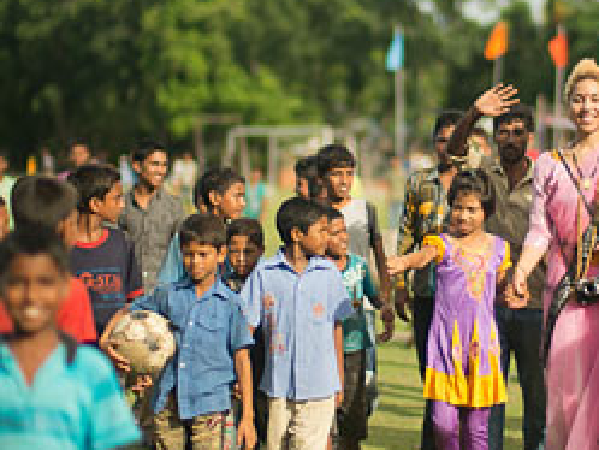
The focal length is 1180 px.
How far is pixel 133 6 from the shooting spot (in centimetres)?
6323

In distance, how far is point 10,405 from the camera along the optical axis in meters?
3.65

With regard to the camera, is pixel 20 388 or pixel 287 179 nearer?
pixel 20 388

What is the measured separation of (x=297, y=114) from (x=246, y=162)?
54.9 feet

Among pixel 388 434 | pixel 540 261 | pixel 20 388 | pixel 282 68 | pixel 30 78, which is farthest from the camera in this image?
pixel 282 68

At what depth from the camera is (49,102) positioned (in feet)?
210

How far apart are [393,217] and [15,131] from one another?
3832 cm

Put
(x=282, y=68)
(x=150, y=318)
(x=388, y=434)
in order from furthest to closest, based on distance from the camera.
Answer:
(x=282, y=68) → (x=388, y=434) → (x=150, y=318)

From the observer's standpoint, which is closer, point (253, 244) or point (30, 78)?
point (253, 244)

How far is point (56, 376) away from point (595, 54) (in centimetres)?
7377

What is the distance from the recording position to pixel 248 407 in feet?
19.7

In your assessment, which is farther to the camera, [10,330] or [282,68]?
[282,68]

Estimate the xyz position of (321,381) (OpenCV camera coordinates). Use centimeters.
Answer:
(12, 83, 637)

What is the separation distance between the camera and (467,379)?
6.77 meters

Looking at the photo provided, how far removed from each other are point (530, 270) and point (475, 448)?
3.67 ft

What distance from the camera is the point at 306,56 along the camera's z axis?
7959cm

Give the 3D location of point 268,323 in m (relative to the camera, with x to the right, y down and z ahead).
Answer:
(-0.16, 0.53, 6.41)

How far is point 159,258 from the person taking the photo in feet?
29.0

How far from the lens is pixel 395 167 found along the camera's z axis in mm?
54320

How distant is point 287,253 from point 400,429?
383cm

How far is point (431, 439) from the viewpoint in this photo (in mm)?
8039

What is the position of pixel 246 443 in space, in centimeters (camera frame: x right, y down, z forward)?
(-26, 111, 610)

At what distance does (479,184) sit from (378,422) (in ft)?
11.9
